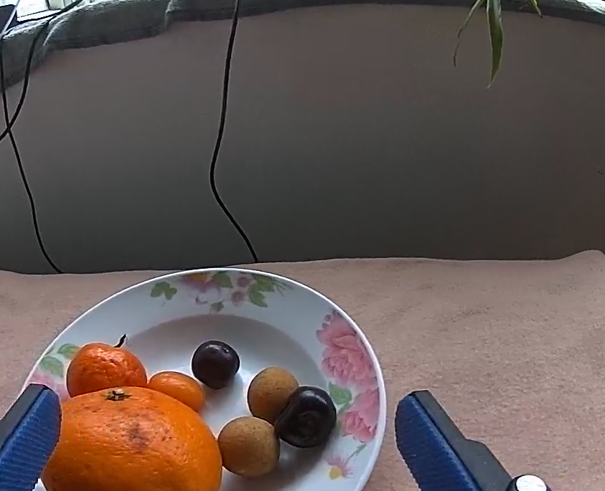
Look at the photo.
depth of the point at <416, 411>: 10 cm
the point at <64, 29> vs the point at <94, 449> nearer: the point at <94, 449>
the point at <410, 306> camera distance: 27 cm
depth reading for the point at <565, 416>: 20 cm
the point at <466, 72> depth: 37 cm
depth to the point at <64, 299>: 29 cm
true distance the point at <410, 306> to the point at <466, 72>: 24 cm
